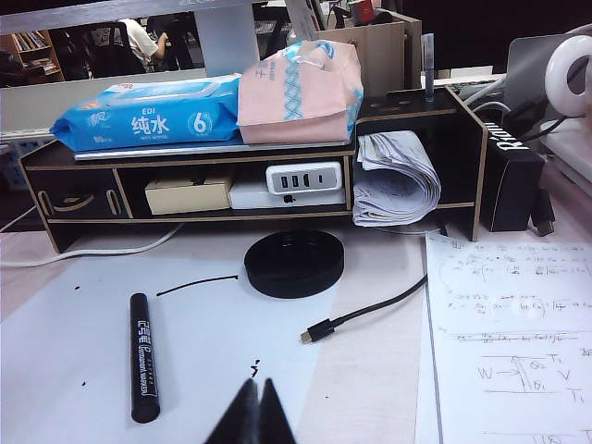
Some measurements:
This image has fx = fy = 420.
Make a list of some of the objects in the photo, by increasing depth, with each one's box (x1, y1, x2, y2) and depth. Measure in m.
black marker pen: [130, 293, 160, 423]; 0.284 m
white handwritten paper: [426, 235, 592, 444]; 0.327 m
black USB cable: [301, 275, 427, 343]; 0.333 m
pink tissue pack: [238, 41, 364, 143]; 0.400 m
black box: [480, 122, 544, 231]; 0.410 m
black round disc: [244, 230, 344, 299]; 0.415 m
white power strip: [265, 161, 342, 195]; 0.427 m
blue wet wipes pack: [51, 74, 240, 152]; 0.428 m
black USB cable: [531, 189, 555, 237]; 0.432 m
beige small box: [145, 166, 234, 215]; 0.454 m
black desk shelf: [20, 141, 355, 252]; 0.460 m
cardboard box: [315, 11, 422, 98]; 0.577 m

